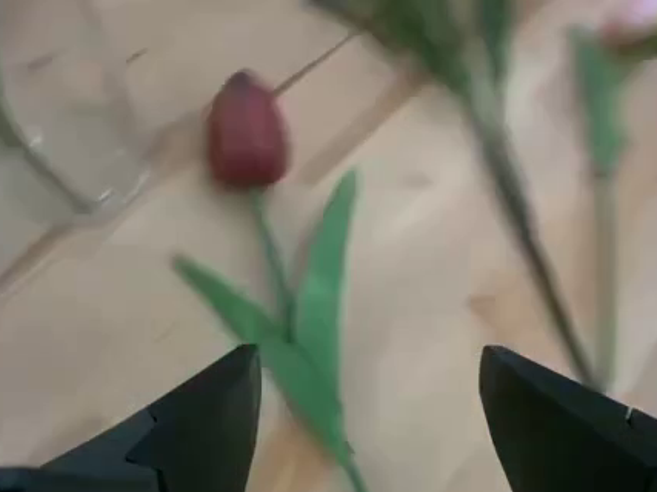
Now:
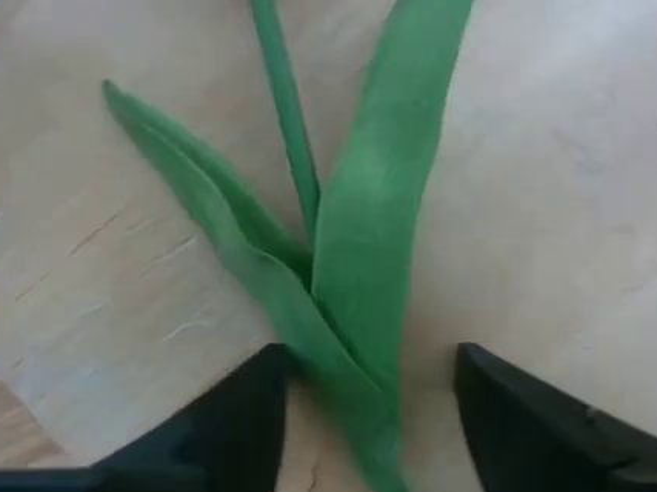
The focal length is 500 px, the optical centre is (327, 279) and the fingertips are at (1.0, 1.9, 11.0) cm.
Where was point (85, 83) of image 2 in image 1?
[161, 257]
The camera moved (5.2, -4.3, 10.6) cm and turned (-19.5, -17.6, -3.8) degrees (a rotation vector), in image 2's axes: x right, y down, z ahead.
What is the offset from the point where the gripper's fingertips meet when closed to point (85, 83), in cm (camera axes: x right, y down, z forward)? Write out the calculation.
In image 1: (161, 257)
Lens distortion: small
With the camera's turn undone = (161, 257) rotated by (19.5, 17.6, 3.8) degrees = (323, 75)
Shift in x = 323 - 85 = 238 px
Pixels from centre = 323 - 327 = -4 px
Depth = (focal length * move right - pixels from centre * move ahead) / shift = (500 * 5.2 - (-4) * 10.6) / 238 = (2600 - (-42.4)) / 238 = 2642.4 / 238 = 11.1 cm
Right of the camera = (x - centre x) * depth / focal length = (85 - 327) * 11.1 / 500 = -5.4 cm
Down from the camera = (y - centre y) * depth / focal length = (83 - 279) * 11.1 / 500 = -4.4 cm
From the fingertips = (right, down, depth) - fingertips = (-5.4, -4.4, 11.1) - (1.0, 1.9, 11.0) = (-6.4, -6.3, 0.1) cm
Between the fingers? no
